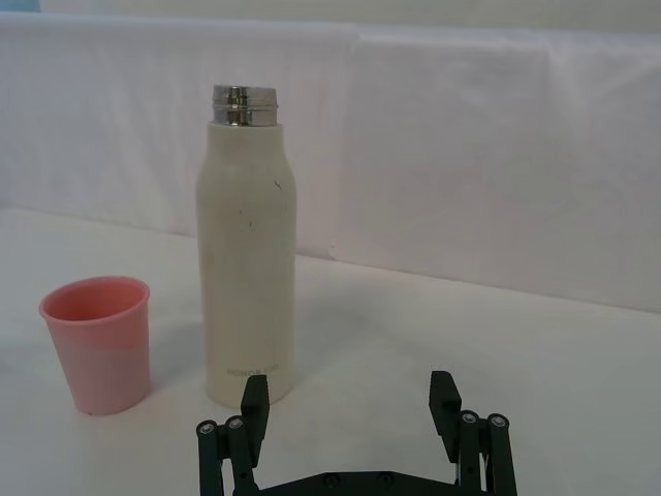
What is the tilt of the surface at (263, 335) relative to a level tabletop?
89°
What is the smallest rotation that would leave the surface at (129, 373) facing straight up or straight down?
83°
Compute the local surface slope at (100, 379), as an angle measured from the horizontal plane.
85°
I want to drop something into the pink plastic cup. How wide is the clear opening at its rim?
6.3 centimeters
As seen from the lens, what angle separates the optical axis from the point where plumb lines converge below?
69°
